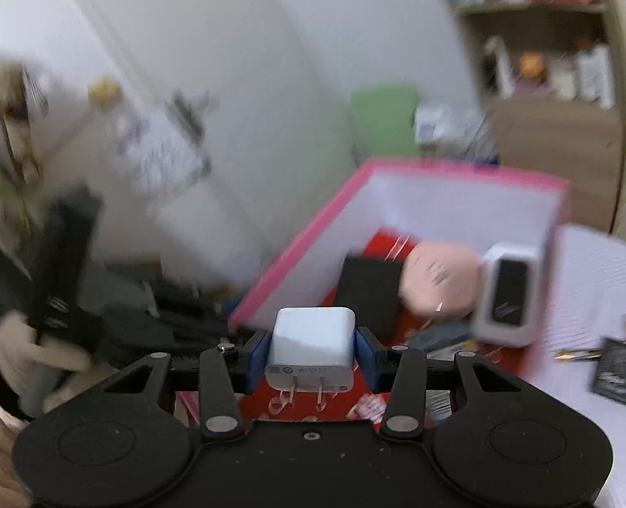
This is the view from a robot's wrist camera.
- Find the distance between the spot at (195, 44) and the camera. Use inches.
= 37.2
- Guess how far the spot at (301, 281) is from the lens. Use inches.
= 11.1
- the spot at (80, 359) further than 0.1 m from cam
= yes
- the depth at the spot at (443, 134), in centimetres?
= 106.1
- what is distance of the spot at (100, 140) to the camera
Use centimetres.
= 81.9
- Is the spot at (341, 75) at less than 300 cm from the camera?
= yes
